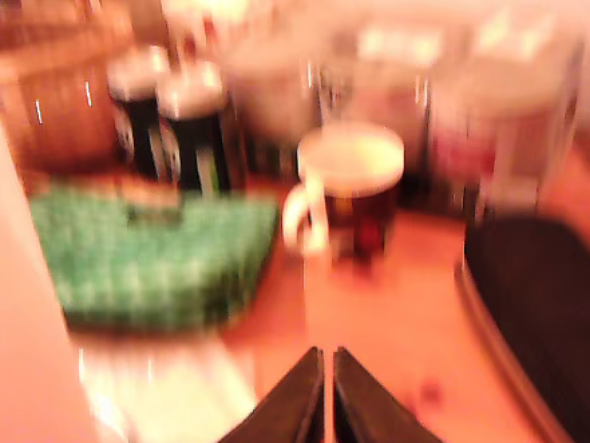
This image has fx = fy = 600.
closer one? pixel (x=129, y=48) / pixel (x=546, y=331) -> pixel (x=546, y=331)
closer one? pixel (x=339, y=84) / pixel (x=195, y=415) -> pixel (x=195, y=415)
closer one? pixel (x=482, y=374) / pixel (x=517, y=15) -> pixel (x=482, y=374)
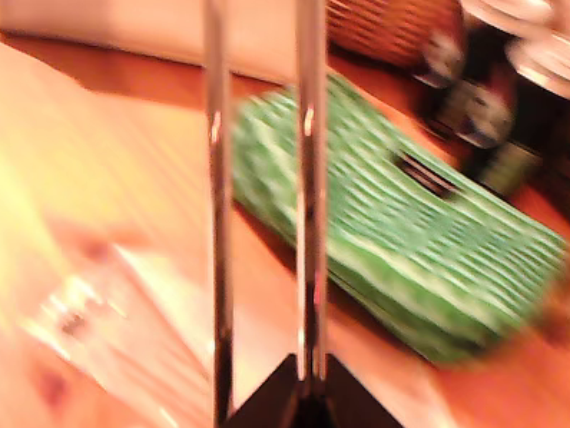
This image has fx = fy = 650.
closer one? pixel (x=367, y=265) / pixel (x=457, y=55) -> pixel (x=367, y=265)
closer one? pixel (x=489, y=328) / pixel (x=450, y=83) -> pixel (x=489, y=328)
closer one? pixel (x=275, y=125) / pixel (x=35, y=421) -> pixel (x=35, y=421)
